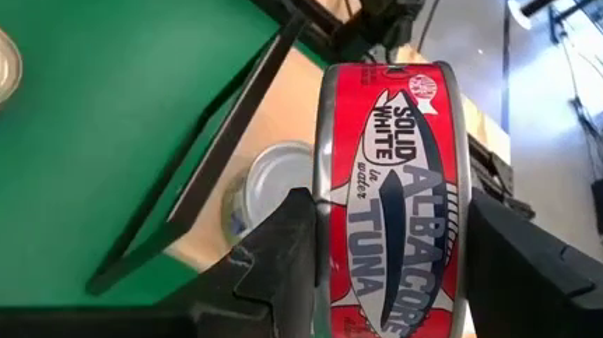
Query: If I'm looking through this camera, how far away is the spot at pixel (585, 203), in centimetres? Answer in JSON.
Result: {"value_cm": 289.6}
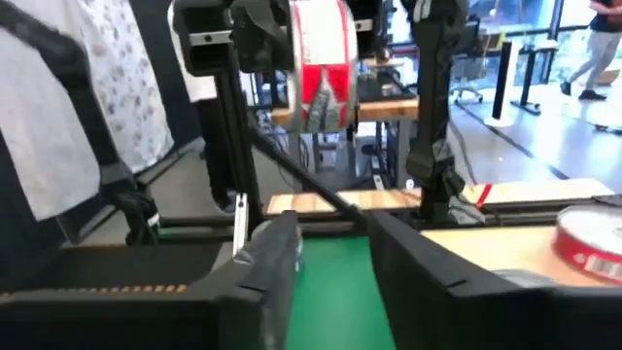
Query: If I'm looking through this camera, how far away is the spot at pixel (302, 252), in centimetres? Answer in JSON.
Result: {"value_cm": 59.2}
